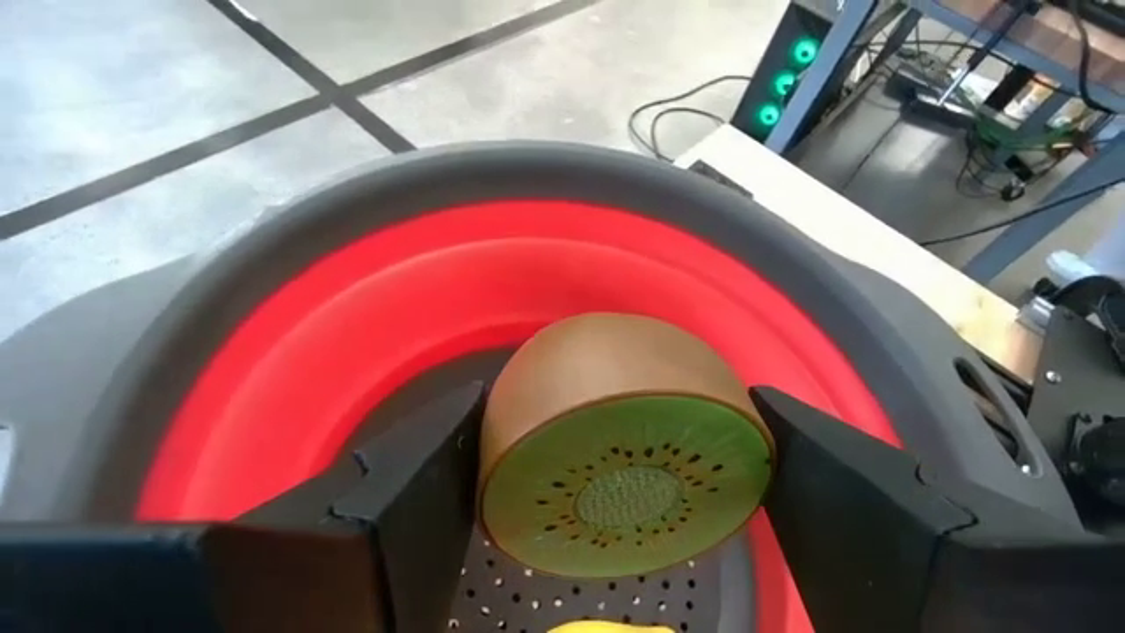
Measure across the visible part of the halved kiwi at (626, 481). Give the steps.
Physical size ≈ 4.6 cm
Opposite edges: (626, 315), (626, 574)
Size in the image = 574 - 315 = 259 px
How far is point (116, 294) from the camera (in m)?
0.117
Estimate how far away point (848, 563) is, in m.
0.074
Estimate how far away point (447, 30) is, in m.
2.132
